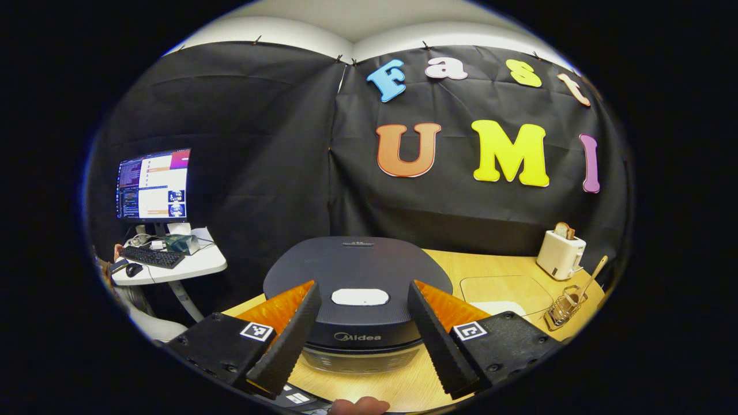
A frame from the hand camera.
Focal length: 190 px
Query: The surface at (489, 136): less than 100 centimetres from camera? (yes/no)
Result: yes
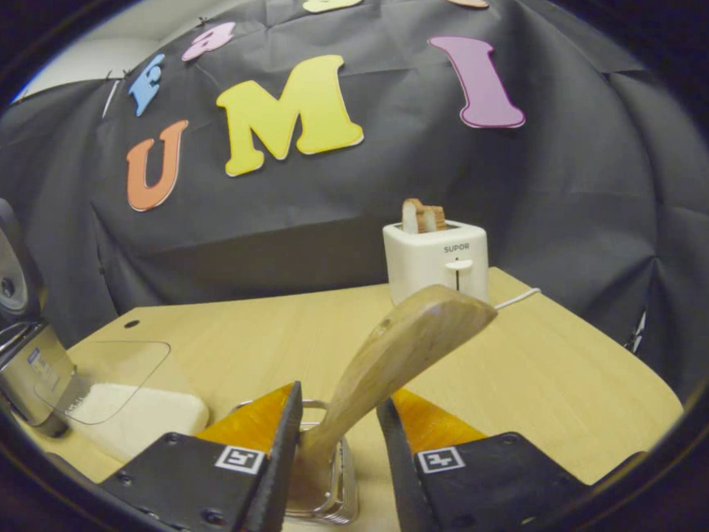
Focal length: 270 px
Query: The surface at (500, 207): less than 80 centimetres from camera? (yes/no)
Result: yes
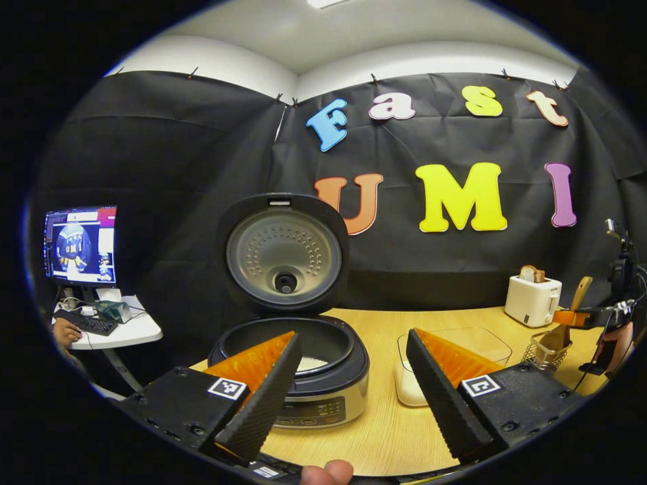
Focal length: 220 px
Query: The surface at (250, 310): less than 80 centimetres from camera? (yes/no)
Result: yes
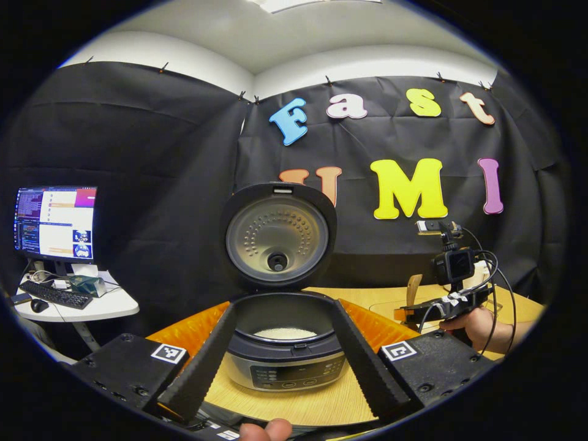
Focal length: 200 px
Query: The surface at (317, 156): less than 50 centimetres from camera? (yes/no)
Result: no
